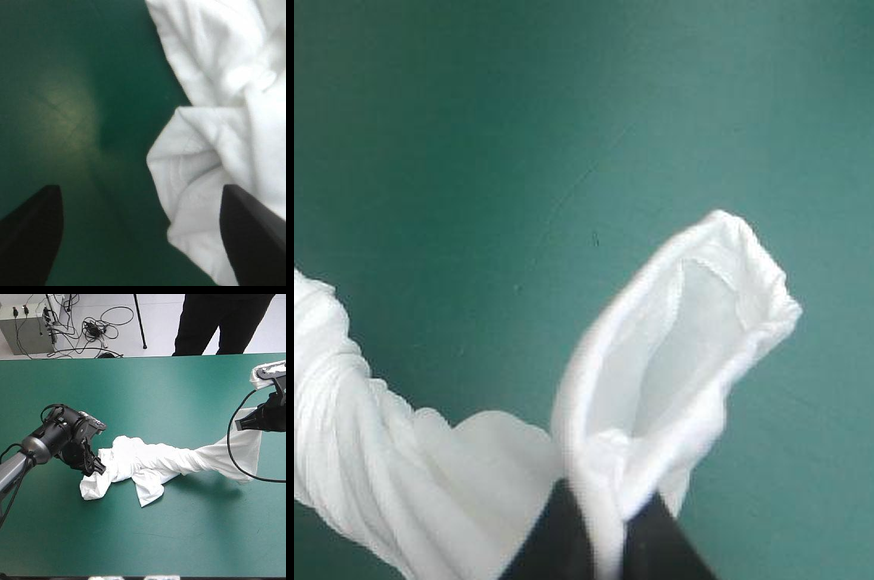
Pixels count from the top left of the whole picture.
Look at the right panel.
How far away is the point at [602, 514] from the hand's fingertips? 0.020 metres
